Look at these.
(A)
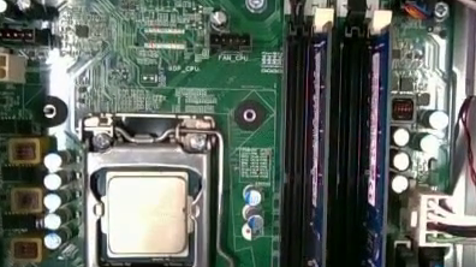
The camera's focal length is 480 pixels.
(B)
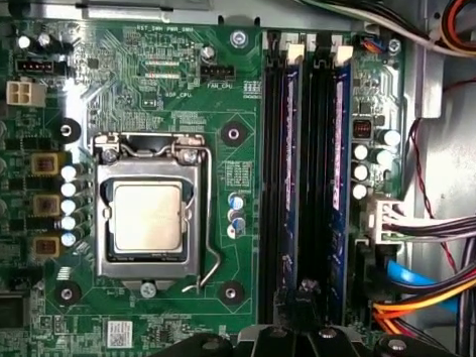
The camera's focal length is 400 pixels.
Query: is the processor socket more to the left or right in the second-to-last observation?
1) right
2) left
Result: 2
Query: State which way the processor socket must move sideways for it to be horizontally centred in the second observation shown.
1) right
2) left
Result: 1
